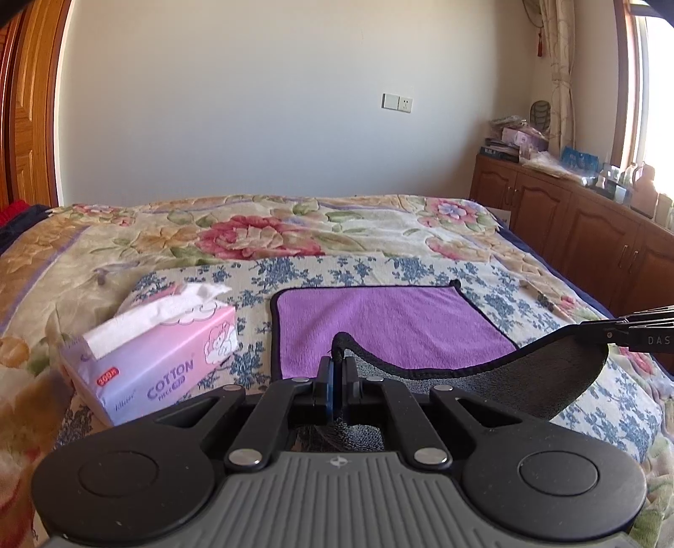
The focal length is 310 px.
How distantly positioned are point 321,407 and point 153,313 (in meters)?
0.151

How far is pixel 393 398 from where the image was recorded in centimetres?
8.9

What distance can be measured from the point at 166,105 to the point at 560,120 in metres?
1.926

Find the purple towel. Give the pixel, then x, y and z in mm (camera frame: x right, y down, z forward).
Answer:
(392, 321), at (59, 32, 348)

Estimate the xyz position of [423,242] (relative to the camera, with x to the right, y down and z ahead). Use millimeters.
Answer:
(179, -107, 655)

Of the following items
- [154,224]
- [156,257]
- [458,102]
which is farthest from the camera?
[458,102]

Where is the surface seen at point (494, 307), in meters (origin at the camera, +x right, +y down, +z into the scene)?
(0.218, 0.023, 0.406)

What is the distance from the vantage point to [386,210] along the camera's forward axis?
80.3 centimetres

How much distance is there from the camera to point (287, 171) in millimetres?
1411

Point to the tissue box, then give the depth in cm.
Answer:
(160,358), 18.9 cm

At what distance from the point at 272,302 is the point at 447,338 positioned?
0.202 metres

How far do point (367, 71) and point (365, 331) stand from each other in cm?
143.0

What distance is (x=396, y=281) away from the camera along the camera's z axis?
1.492ft

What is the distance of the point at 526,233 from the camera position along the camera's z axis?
4.181 feet

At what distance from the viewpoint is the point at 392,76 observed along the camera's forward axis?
1.267 metres

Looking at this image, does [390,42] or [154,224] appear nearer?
[154,224]

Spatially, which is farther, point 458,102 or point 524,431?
point 458,102

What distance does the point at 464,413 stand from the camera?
7.6cm

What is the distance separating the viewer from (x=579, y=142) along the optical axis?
3.717 feet
